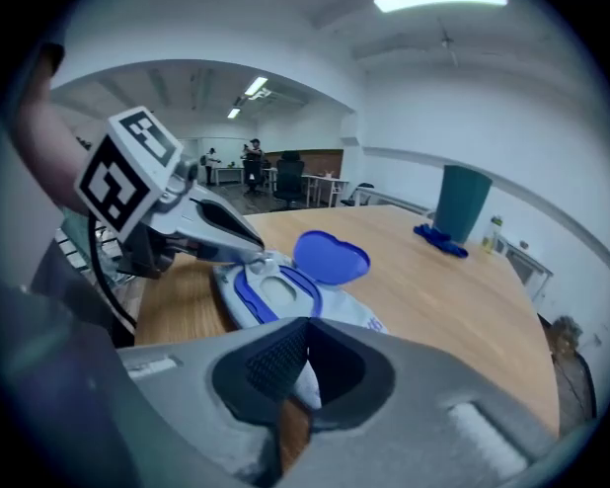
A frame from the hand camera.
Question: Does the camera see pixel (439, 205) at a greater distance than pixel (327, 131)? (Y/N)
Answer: N.

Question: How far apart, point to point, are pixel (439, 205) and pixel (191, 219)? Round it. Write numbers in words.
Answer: Seventy-nine centimetres.

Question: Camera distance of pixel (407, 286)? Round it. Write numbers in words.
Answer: Twenty-one centimetres.

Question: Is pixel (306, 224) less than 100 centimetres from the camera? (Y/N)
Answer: Y.

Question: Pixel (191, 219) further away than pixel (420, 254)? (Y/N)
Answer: N.

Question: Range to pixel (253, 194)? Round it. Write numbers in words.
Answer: Four hundred thirty-three centimetres.

